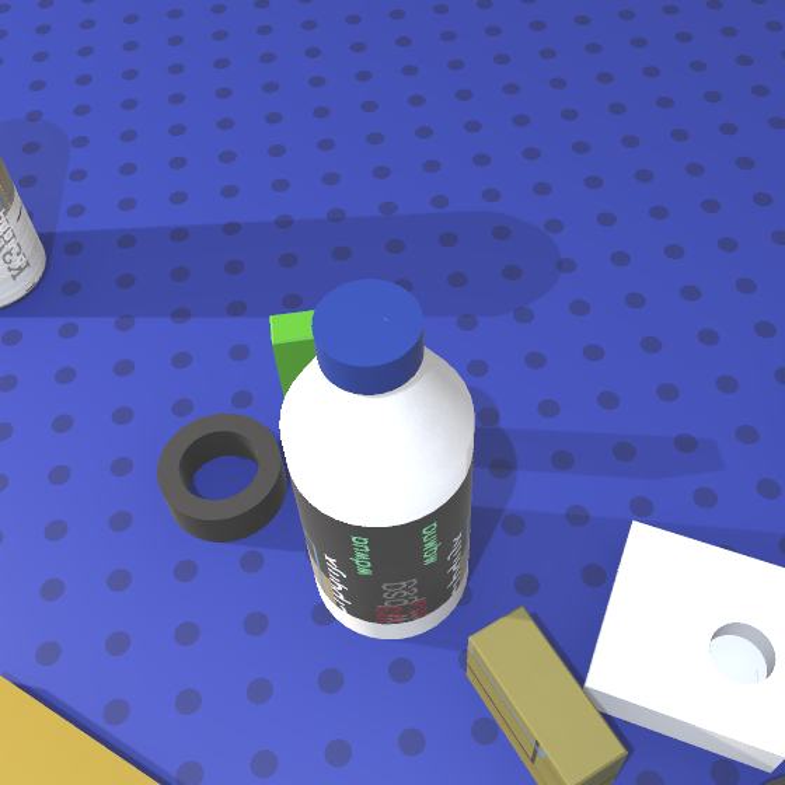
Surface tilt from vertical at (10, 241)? 0°
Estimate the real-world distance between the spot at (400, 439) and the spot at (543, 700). 105 mm
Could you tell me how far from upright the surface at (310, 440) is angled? 29°
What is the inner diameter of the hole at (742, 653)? 22 mm
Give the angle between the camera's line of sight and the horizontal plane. 55°
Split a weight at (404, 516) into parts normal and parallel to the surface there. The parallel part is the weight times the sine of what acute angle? 90°
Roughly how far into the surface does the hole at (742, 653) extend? 12 mm
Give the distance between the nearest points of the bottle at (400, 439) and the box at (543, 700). 22 mm
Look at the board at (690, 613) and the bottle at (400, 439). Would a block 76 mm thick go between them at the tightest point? No
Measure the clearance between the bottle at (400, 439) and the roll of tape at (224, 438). 23 mm
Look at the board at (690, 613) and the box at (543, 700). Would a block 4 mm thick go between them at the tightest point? Yes
